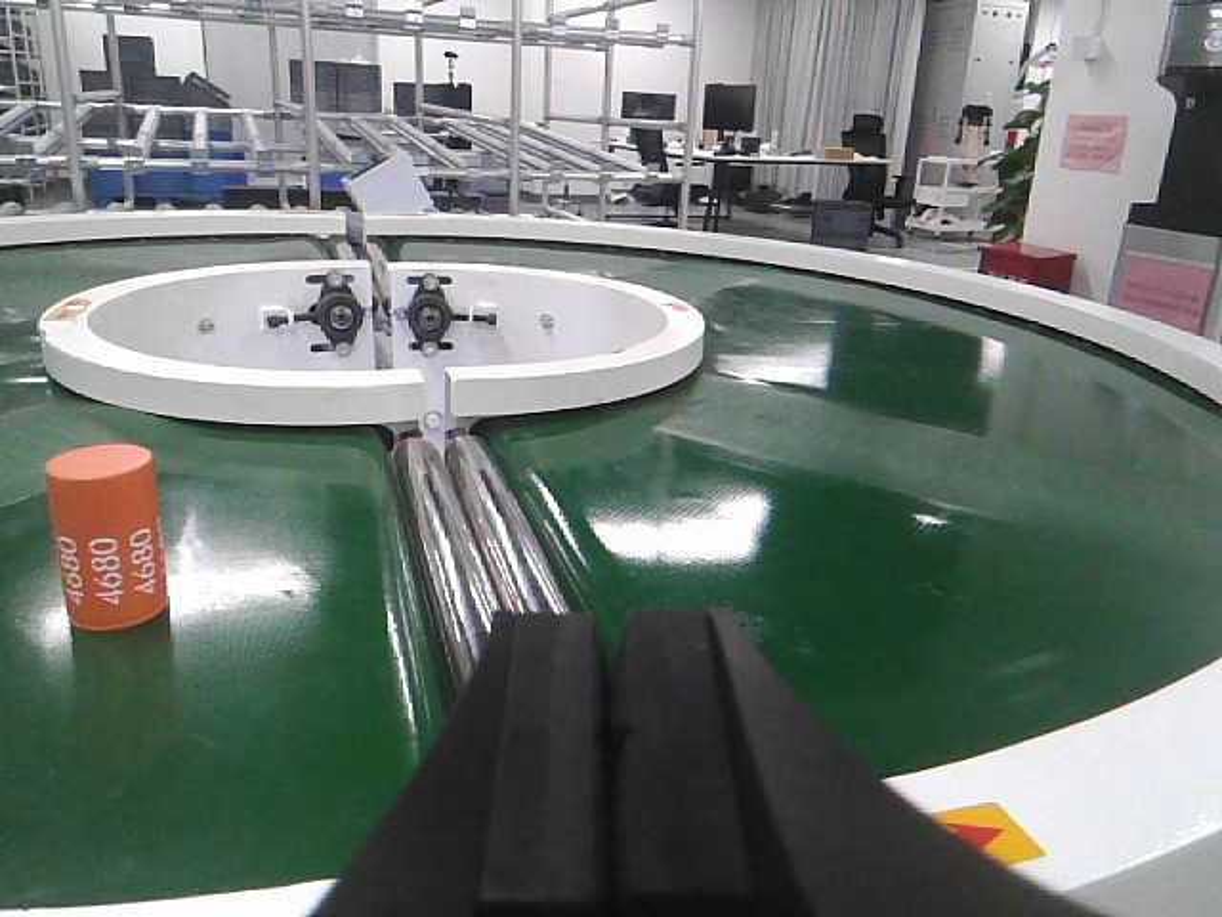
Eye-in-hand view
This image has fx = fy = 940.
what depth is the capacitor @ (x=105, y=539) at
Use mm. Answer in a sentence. From where the picture was taken, the capacitor @ (x=105, y=539) is about 429 mm away.
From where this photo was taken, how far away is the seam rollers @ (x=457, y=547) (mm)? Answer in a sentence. The seam rollers @ (x=457, y=547) is at a depth of 542 mm.
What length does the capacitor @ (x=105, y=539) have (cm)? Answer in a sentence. The physical length of the capacitor @ (x=105, y=539) comes to roughly 8.6 cm.
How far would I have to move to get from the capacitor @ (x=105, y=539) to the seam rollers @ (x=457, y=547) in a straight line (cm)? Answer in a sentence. The direct distance between the capacitor @ (x=105, y=539) and the seam rollers @ (x=457, y=547) works out to 18.0 cm.
